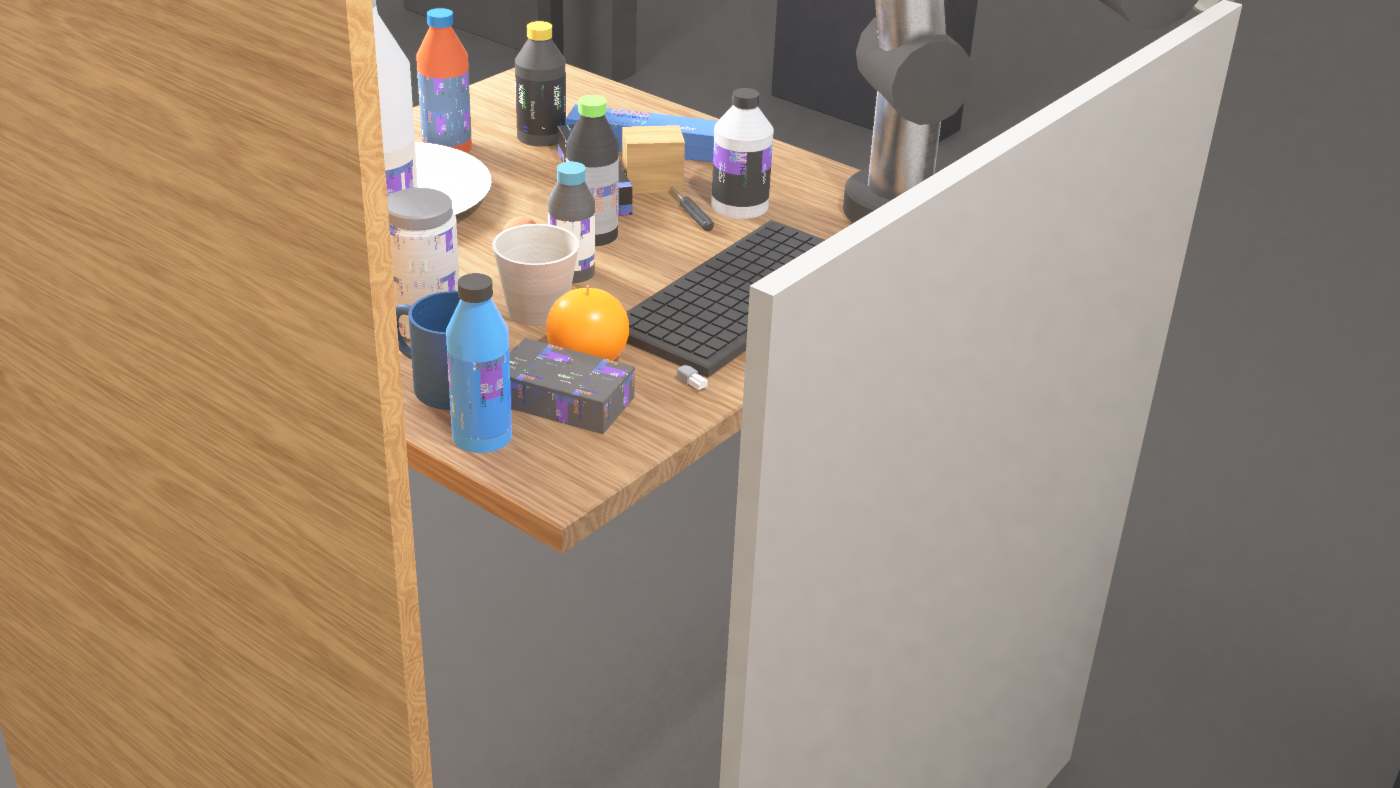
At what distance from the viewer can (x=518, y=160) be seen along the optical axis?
199.5 centimetres

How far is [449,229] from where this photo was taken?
5.191 ft

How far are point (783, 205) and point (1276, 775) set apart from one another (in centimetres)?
104.7

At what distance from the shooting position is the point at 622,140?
6.375 ft

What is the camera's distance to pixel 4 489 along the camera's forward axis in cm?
164.6

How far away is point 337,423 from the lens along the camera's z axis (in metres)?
1.182

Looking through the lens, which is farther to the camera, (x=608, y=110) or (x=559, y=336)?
(x=608, y=110)

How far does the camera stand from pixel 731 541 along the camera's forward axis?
2.584 m

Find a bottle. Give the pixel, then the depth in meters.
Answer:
[540, 88], 1.987 meters

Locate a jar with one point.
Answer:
[422, 246]

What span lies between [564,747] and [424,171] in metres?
0.801

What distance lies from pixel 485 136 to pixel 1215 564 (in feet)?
4.431

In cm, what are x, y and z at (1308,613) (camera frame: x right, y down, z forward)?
(93.2, 33.6, 248.8)

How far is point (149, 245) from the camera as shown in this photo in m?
1.249

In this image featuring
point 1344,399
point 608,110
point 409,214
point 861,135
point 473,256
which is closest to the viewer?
point 409,214

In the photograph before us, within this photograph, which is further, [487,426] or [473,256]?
[473,256]

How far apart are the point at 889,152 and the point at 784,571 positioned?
0.705 meters

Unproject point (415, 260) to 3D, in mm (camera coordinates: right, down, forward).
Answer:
(-277, -130, 1579)

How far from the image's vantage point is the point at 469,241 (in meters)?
1.817
